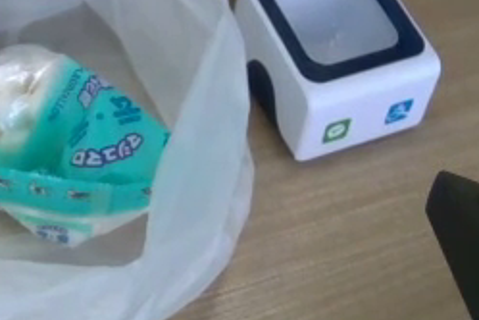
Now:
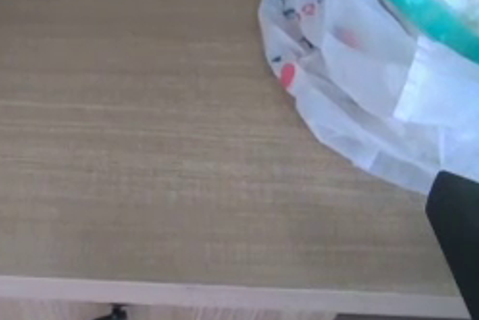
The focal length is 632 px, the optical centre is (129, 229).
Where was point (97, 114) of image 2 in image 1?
out of view
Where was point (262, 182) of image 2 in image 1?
out of view
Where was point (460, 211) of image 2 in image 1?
on the gripper
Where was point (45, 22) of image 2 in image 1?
out of view
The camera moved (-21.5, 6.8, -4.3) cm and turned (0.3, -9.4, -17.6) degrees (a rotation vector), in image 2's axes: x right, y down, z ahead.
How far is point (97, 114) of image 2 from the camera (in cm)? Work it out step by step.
In image 1: out of view, so can't triangulate
Depth by eye ~ 41.3 cm
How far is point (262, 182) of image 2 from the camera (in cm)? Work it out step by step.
In image 1: out of view, so can't triangulate
Depth by eye ~ 38.8 cm
